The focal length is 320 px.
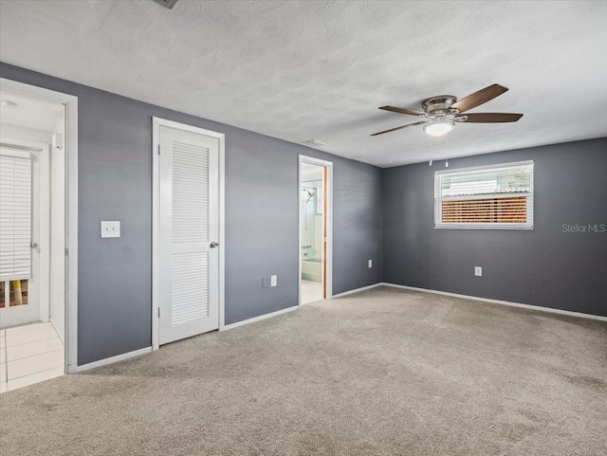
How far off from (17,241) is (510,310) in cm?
645

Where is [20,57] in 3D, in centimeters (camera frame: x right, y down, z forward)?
(-195, -118, 220)

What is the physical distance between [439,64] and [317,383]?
8.17 feet

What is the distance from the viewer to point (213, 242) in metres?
3.60

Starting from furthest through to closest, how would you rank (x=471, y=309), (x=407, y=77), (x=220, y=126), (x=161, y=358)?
(x=471, y=309) → (x=220, y=126) → (x=161, y=358) → (x=407, y=77)

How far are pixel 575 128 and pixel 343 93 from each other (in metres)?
2.98

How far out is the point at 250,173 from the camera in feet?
13.0

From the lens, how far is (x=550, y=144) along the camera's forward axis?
447cm

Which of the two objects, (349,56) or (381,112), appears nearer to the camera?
(349,56)

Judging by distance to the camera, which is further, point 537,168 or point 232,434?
point 537,168

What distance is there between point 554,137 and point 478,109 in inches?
72.3

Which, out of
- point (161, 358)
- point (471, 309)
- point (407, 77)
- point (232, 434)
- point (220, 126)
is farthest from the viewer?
point (471, 309)

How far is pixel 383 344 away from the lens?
3.24m

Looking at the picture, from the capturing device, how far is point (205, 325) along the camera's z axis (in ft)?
11.6

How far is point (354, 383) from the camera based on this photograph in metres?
2.46

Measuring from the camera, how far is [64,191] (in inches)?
104

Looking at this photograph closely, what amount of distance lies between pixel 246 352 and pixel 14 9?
2880 millimetres

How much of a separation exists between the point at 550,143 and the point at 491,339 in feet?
9.68

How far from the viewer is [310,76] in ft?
8.00

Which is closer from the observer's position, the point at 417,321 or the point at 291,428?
the point at 291,428

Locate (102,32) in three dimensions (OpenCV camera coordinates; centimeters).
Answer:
(-119, -116, 189)

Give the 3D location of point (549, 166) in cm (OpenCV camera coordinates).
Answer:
(347, -87, 451)

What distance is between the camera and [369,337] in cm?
342
